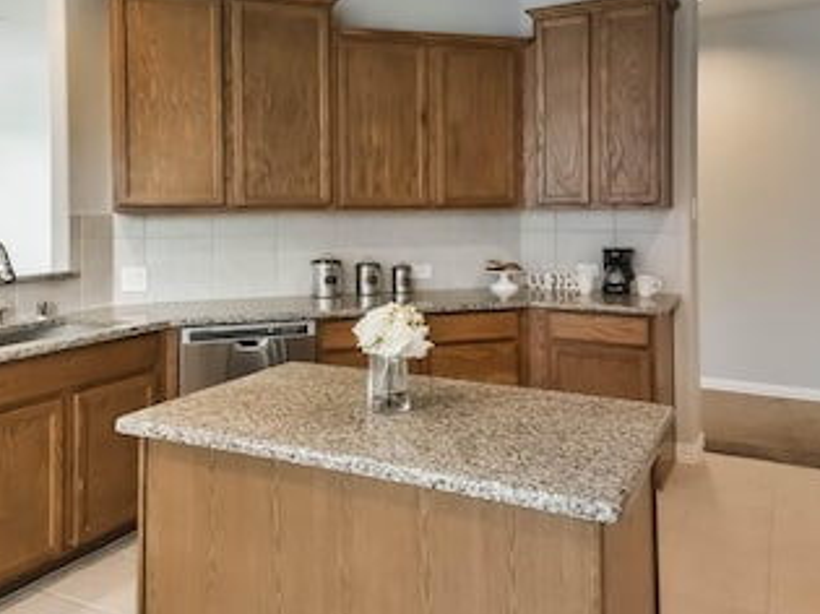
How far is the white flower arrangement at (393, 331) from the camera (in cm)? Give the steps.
Opposite edges: (352, 330), (430, 330)
Physical size ≈ 17.7 cm
Apparent size = 430 - 352 = 78 px
Focal length ≈ 750 px
Depth = focal length · physical size / apparent size = 750 · 17.7 / 78 = 170.2 cm
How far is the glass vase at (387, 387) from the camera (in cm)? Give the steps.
Opposite edges: (389, 356), (389, 414)
Physical size ≈ 13.8 cm
Apparent size = 414 - 356 = 58 px
Depth = focal length · physical size / apparent size = 750 · 13.8 / 58 = 178.4 cm
